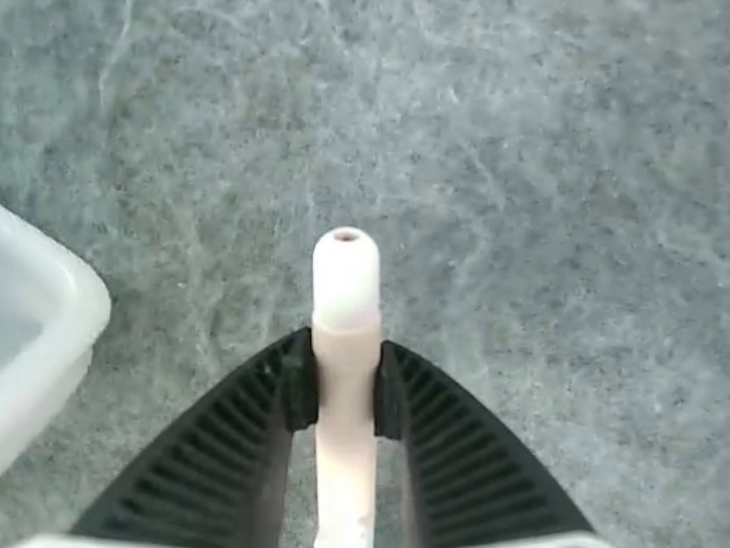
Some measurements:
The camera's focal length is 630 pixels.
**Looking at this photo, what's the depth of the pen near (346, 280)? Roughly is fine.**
118 mm

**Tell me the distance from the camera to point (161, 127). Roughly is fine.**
176 mm

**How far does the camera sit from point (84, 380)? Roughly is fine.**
182 mm

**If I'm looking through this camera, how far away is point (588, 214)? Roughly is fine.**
167 mm

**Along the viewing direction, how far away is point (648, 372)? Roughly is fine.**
168 mm

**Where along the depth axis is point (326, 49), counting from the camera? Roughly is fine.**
171 mm

